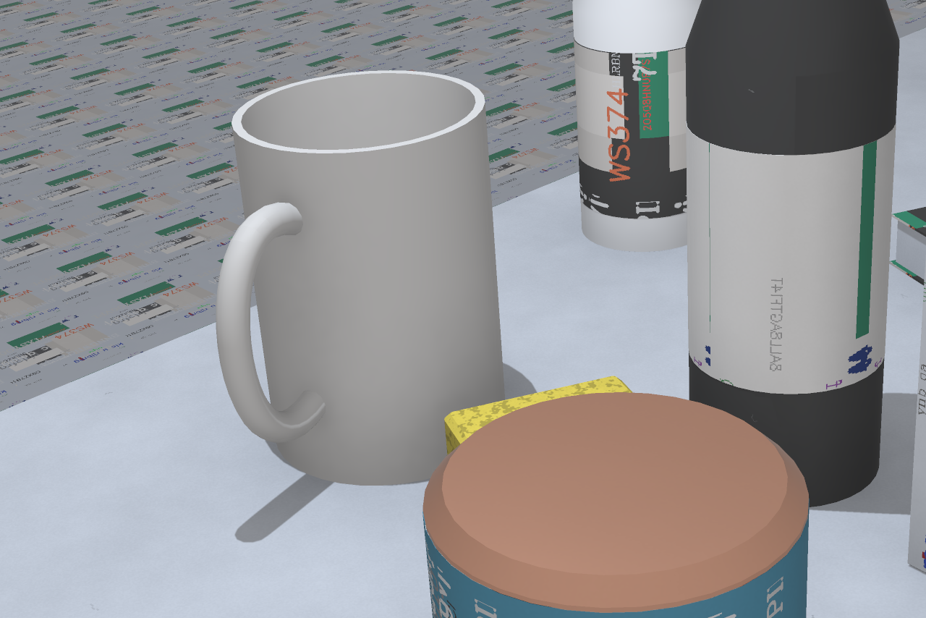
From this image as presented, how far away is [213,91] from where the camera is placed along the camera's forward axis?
3.351m

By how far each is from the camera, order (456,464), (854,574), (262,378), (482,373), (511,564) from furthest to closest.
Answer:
(262,378) → (482,373) → (854,574) → (456,464) → (511,564)

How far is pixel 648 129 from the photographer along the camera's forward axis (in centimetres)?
64.9

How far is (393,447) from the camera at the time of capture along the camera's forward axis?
0.513 meters

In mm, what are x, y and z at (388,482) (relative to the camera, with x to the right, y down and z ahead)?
(-24, 56, 519)

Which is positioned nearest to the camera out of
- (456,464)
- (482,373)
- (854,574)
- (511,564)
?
(511,564)

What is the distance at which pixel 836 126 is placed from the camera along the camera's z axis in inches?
17.26

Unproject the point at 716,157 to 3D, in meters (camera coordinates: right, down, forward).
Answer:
(0.072, -0.043, 0.454)

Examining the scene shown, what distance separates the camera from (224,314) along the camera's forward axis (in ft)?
1.529

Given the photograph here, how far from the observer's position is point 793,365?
0.469m

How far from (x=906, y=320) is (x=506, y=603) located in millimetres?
355

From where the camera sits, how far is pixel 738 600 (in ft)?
0.925

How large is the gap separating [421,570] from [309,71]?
3.032 metres

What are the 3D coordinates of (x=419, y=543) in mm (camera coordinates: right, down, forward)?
(-13, 71, 488)

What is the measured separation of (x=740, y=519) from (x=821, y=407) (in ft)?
0.635

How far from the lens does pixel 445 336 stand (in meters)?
0.504

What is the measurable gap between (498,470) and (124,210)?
2.529m

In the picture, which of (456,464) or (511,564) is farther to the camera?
(456,464)

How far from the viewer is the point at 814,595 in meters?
0.450

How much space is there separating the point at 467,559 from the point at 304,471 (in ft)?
0.804

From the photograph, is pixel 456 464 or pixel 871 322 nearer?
pixel 456 464

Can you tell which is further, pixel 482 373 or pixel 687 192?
pixel 482 373

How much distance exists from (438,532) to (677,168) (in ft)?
1.261
